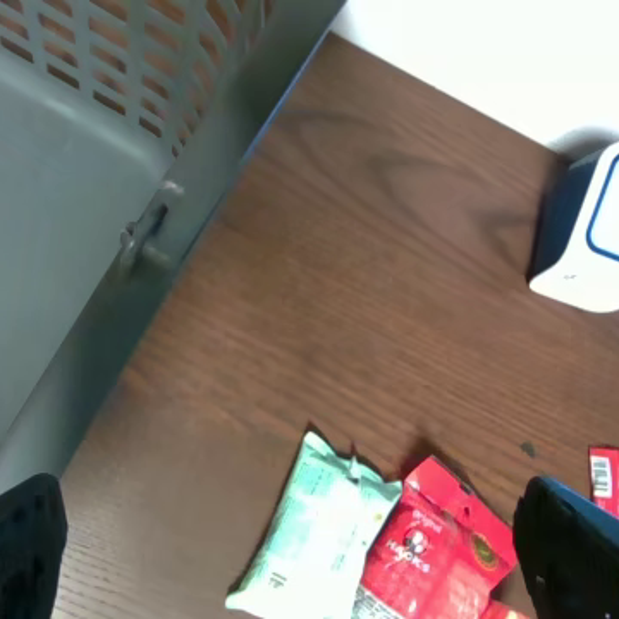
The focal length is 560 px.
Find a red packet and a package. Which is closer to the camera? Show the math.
Red packet: at (604, 456), depth ≈ 48.4 cm
Package: at (337, 501), depth ≈ 39.9 cm
Depths: 39.9 < 48.4
Closer: package
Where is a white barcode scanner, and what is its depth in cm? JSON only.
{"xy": [609, 226], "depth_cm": 44.5}
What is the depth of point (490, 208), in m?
0.504
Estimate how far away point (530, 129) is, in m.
0.523
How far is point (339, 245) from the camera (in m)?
0.463
